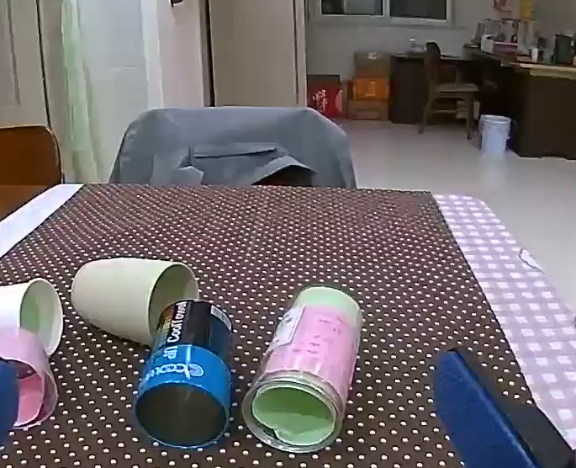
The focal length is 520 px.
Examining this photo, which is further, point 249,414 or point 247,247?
point 247,247

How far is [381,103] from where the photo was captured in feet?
15.566

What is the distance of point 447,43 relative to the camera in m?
4.759

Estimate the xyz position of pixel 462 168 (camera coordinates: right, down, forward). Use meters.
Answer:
(1.196, -0.429, 3.382)

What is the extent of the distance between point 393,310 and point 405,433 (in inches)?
6.93

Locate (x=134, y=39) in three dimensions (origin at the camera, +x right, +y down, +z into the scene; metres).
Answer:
(-0.725, -0.937, 2.295)

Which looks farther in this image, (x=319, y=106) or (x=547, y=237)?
(x=319, y=106)

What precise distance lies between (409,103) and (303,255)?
13.929ft

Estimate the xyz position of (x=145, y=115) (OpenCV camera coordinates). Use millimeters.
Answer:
(-310, -260, 1093)

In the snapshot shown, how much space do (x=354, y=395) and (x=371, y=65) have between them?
15.711ft

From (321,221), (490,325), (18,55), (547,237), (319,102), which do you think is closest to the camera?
(490,325)

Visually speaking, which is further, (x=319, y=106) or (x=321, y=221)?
(x=319, y=106)

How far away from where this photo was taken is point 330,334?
37.6cm

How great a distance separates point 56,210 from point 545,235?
2.337 m

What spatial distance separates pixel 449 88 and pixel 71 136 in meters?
3.228

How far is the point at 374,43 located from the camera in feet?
15.863

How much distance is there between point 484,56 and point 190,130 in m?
3.971

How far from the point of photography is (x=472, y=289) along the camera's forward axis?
0.541 metres

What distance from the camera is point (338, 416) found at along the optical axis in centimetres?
32.9

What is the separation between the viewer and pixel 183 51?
2.964 metres

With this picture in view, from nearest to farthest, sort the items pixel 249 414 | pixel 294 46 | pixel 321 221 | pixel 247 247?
pixel 249 414 → pixel 247 247 → pixel 321 221 → pixel 294 46

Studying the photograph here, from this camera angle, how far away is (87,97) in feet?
7.605

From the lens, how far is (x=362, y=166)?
3421 millimetres
